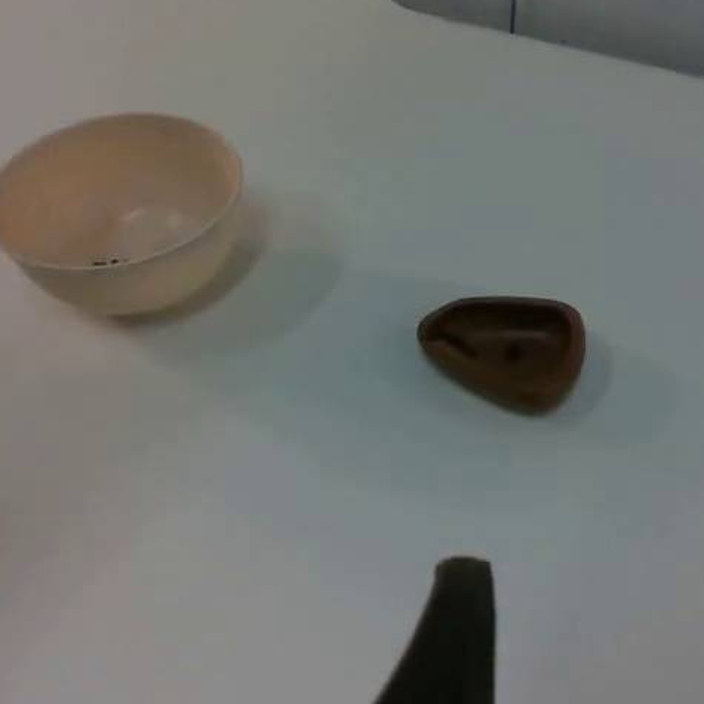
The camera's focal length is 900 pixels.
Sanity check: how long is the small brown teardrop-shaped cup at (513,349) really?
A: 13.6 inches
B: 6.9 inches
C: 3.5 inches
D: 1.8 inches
C

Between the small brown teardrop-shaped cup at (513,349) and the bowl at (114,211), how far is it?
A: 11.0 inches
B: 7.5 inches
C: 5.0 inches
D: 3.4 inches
A

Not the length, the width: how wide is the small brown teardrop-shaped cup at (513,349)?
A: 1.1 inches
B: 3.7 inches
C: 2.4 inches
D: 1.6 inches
C

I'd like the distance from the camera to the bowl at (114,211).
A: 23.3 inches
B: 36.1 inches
A

